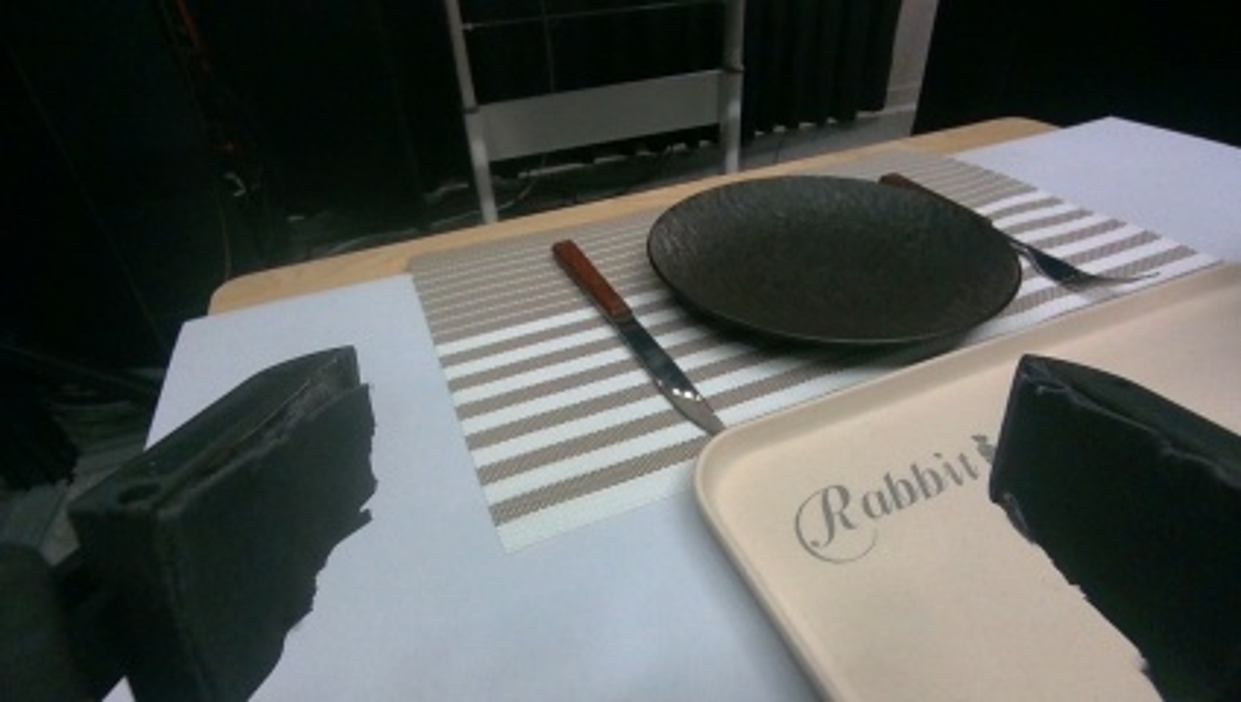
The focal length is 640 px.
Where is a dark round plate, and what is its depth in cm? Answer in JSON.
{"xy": [815, 258], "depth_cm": 39.0}
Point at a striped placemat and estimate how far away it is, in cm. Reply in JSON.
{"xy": [583, 446], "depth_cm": 28.0}
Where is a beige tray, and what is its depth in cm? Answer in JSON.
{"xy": [923, 606], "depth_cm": 20.8}
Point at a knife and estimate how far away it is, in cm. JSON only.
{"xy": [668, 378], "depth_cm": 31.2}
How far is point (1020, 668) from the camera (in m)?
0.191
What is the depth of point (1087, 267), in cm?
38.0
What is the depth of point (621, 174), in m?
2.237
